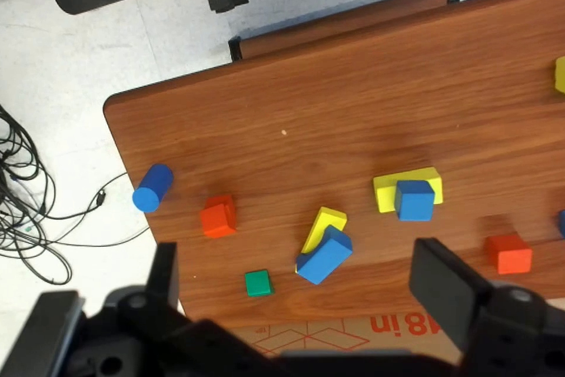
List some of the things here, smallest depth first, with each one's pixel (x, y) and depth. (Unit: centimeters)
blue rectangular block: [414, 199], 40.0 cm
yellow rectangular block: [385, 185], 43.9 cm
blue rectangular block: [335, 247], 45.6 cm
red cube: [509, 254], 45.8 cm
blue cylinder: [158, 181], 46.1 cm
red cube: [218, 217], 47.2 cm
yellow rectangular block: [326, 217], 47.6 cm
green cube: [258, 283], 55.4 cm

